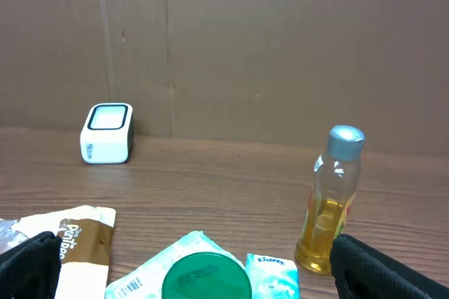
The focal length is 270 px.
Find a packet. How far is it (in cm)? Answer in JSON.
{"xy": [272, 271], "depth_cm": 27.1}
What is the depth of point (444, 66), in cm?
50.2
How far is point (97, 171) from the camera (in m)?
0.504
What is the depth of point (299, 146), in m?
0.607
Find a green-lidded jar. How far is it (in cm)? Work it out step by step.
Location: (205, 276)
Endpoints: (165, 275), (247, 275)
Apparent size = 247 − 165 = 82 px
Physical size ≈ 5.7 cm
Distance = focal length × physical size ÷ apparent size = 270 × 5.7 ÷ 82 = 18.8 cm
